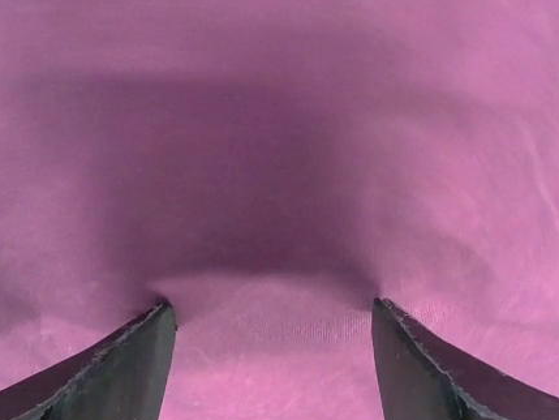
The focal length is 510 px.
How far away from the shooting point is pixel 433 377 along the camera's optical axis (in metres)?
0.087

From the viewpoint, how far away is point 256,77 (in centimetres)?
10.1

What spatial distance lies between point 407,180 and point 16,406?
90 millimetres

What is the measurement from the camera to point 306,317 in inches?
5.82

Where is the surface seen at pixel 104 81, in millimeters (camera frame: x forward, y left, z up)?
(99, 34, 25)

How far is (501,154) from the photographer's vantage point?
0.116 m

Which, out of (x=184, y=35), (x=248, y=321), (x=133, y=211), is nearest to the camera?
(x=184, y=35)

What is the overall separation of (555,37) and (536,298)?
0.083 m

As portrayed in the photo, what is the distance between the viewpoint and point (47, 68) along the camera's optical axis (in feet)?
0.318

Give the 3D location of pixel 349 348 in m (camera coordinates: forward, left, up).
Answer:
(0.159, -0.022, -0.044)

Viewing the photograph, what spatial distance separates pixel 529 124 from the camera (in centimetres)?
11.2

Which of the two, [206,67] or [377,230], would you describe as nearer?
[206,67]

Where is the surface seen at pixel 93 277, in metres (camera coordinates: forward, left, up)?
(0.131, 0.048, -0.017)

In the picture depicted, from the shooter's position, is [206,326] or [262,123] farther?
[206,326]

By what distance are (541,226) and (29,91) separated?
12.5 centimetres

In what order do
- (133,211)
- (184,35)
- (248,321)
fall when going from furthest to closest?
(248,321)
(133,211)
(184,35)

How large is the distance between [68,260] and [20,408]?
0.056m

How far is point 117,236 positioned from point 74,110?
34mm

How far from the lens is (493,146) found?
4.51 inches

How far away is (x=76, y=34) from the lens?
0.307ft

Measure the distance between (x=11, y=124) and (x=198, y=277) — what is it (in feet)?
0.186

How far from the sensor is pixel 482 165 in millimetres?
118

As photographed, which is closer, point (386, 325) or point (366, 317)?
point (386, 325)
